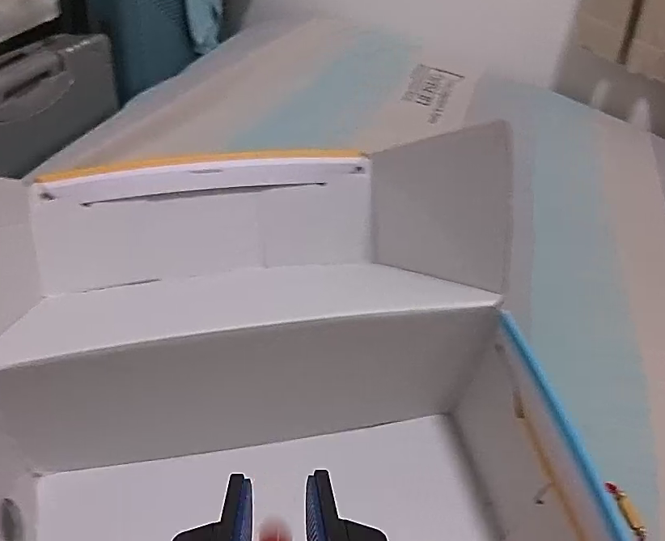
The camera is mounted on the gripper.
- closer to camera (the point at (340, 14) vs the point at (188, 382)): the point at (188, 382)
- closer to camera (the point at (281, 167) vs the point at (445, 174)): the point at (445, 174)
- closer to camera (the point at (387, 234) vs the point at (609, 96)): the point at (387, 234)
- camera depth of the point at (186, 341): 26.1 cm
- distance from the point at (609, 96) to the point at (340, 14): 72.0 cm
